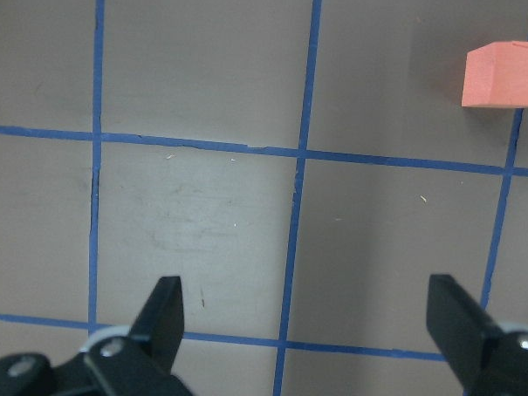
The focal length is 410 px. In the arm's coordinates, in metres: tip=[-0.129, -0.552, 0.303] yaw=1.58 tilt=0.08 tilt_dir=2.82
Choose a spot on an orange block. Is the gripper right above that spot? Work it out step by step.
Orange block: at (505, 71)
Where the gripper would land: (284, 183)
Offset right in the image: about 0.217 m
Offset up in the image: about 0.115 m
Image right, in the arm's axes = (cos(yaw), sin(yaw)) = (cos(1.58), sin(1.58)) = (-0.009, 1.000)
Image up, in the arm's axes = (-sin(yaw), cos(yaw)) = (-1.000, -0.009)
Move = offset right * image right + offset up * image up = 0.217 * (-0.009, 1.000) + 0.115 * (-1.000, -0.009) = (-0.117, 0.216) m
Goal = tip + move = (-0.129, -0.552) + (-0.117, 0.216) = (-0.246, -0.336) m
Length of the move = sqrt((-0.117)^2 + 0.216^2) = 0.246 m
Lined up (within 0.02 m)? 0.246 >= 0.02, so no
